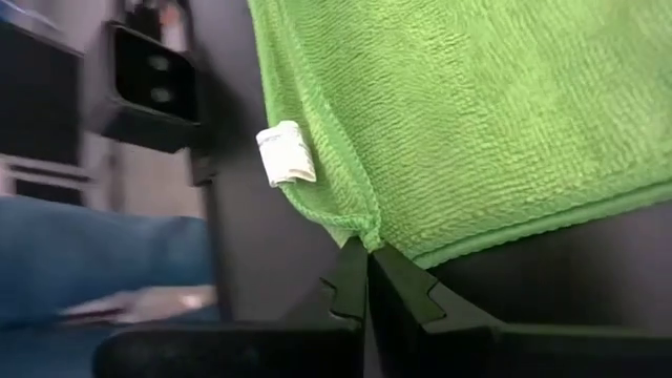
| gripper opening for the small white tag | 0.017 m |
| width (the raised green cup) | No raised green cup in this image |
